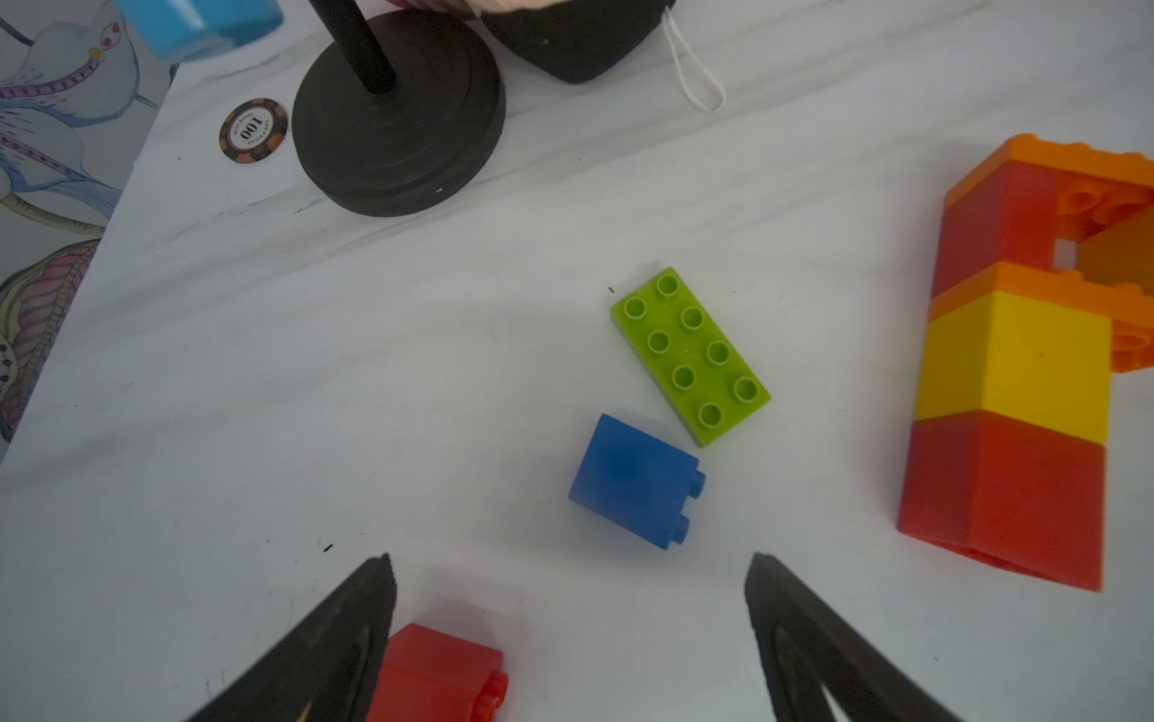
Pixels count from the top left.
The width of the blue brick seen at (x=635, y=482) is 3.8 cm.
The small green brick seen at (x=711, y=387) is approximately 3.2 cm in width.
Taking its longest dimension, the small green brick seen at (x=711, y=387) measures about 6.2 cm.
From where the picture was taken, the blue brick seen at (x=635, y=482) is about 14.4 cm away.
